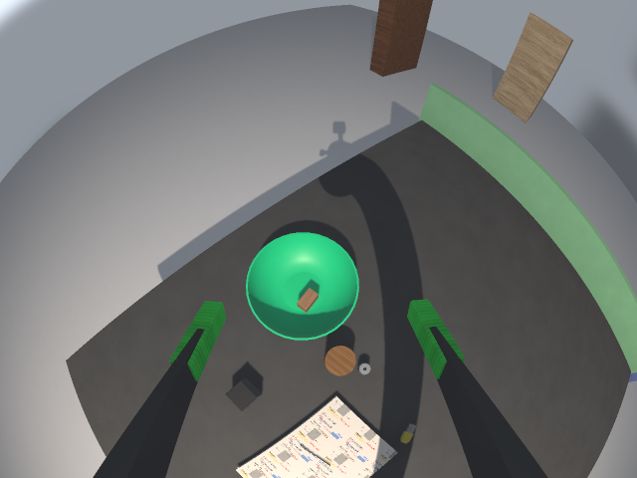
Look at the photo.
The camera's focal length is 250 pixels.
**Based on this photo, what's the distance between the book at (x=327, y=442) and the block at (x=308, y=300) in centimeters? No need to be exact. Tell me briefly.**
About 24 cm.

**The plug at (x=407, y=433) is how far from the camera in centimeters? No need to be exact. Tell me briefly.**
Maybe 31 cm.

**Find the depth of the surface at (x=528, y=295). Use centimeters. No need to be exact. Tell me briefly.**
About 43 cm.

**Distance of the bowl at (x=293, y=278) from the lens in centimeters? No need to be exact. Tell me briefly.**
The bowl at (x=293, y=278) sits about 45 cm away.

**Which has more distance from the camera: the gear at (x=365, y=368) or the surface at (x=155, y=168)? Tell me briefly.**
The surface at (x=155, y=168) is further.

